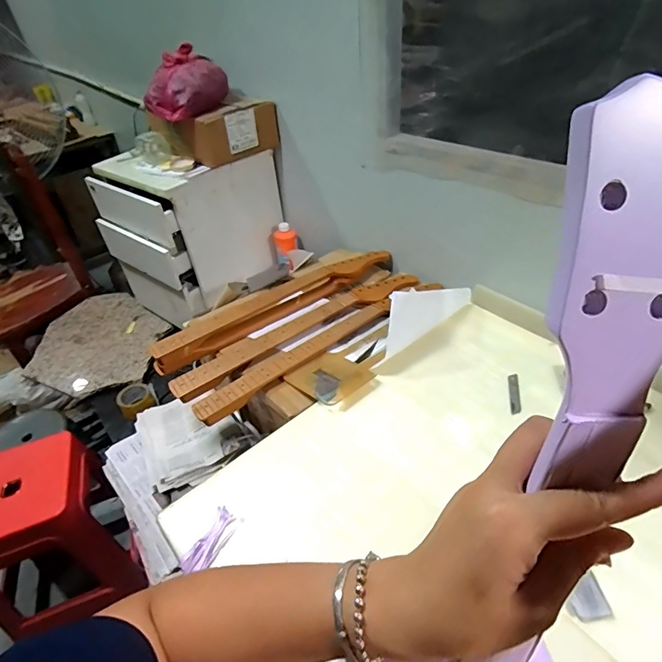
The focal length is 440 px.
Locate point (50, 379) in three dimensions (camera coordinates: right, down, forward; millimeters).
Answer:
(-885, 151, 1380)

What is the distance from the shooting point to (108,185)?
1248 mm

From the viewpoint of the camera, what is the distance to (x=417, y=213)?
1256mm

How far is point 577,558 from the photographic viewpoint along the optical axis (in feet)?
0.663

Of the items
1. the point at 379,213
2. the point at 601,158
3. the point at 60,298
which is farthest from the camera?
the point at 60,298

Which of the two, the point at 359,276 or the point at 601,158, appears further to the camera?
the point at 359,276

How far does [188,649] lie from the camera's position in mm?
257

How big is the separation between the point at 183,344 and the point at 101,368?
0.612 meters

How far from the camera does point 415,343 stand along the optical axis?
0.871 m

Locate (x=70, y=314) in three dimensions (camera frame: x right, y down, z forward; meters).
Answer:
(-0.940, -0.060, 1.578)

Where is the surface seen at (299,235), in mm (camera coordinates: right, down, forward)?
(-102, -309, 1426)

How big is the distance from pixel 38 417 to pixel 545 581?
66.35 inches

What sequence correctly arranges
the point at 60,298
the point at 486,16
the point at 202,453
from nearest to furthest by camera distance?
the point at 486,16 < the point at 202,453 < the point at 60,298

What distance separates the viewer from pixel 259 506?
66.2 centimetres

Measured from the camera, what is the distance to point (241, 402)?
2.770 feet

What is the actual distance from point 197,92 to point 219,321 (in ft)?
1.858

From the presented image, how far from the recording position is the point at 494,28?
0.697 m

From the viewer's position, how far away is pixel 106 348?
144.5 centimetres

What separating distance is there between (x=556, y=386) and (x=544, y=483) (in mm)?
678

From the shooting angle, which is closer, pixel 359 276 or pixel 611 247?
pixel 611 247

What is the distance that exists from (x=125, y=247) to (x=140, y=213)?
0.481 feet

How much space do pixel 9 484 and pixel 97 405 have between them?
11.09 inches
